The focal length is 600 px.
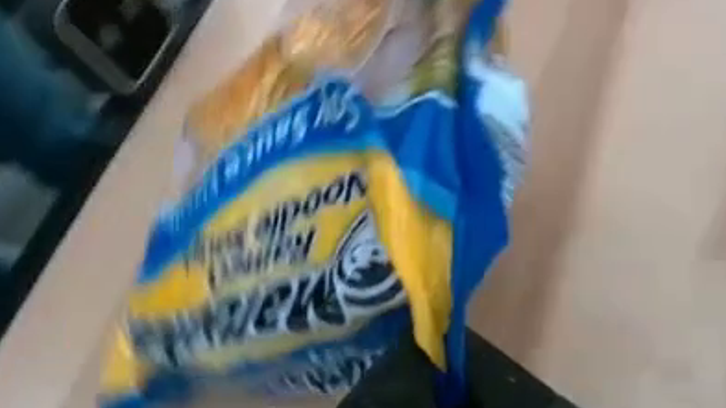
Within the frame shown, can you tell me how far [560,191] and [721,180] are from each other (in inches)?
1.61

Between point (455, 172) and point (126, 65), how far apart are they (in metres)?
0.19

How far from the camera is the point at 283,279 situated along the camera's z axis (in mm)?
131

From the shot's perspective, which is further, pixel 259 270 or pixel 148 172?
pixel 148 172

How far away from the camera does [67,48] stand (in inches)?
9.33

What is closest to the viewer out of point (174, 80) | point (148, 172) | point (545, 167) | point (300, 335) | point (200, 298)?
point (300, 335)

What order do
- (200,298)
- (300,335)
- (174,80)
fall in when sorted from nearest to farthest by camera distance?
1. (300,335)
2. (200,298)
3. (174,80)

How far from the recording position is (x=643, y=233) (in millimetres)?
157

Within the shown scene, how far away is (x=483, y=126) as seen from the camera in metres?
0.11

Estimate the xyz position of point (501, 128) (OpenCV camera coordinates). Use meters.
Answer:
(0.026, -0.014, 0.114)

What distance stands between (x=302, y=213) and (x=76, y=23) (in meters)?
0.16

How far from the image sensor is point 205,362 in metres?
0.15

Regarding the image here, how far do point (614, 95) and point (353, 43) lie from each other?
0.283 ft

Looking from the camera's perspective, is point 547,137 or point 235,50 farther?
point 235,50

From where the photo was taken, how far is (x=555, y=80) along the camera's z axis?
194 millimetres

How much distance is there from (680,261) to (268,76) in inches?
4.72

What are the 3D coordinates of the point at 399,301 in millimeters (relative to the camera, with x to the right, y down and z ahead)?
(7, 18, 110)

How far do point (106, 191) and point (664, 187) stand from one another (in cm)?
20.9

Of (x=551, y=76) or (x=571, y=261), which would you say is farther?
(x=551, y=76)

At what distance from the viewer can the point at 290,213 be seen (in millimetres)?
137

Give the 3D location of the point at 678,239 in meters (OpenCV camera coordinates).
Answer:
(0.082, 0.009, 0.153)

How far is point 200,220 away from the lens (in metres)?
0.16

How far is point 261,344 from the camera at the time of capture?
133mm
